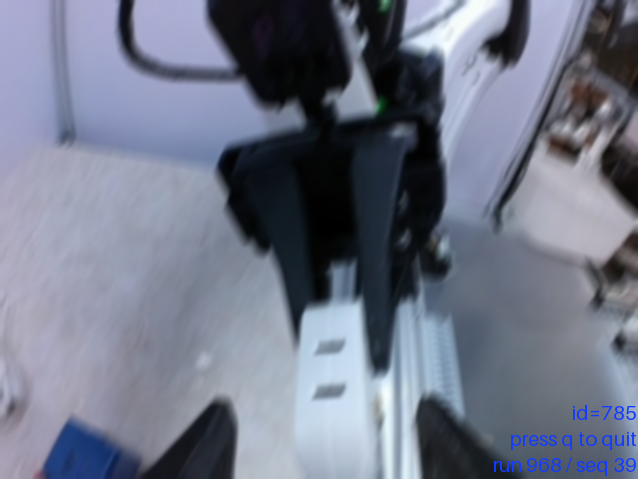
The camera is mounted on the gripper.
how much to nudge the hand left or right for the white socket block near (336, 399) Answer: 0.2 cm right
